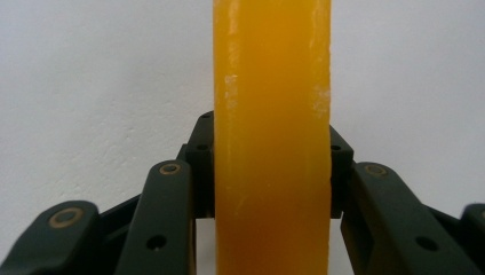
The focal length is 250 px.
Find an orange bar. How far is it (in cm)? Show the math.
Location: (271, 32)
Edges: (215, 137), (328, 137)
Apparent span = 328 − 215 = 113 px
Physical span ≈ 3.4 cm
Depth = focal length × physical span / apparent span = 250 × 3.4 / 113 = 7.5 cm
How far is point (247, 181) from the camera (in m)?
0.07
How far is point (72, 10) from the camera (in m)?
0.13
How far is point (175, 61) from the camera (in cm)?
12.8
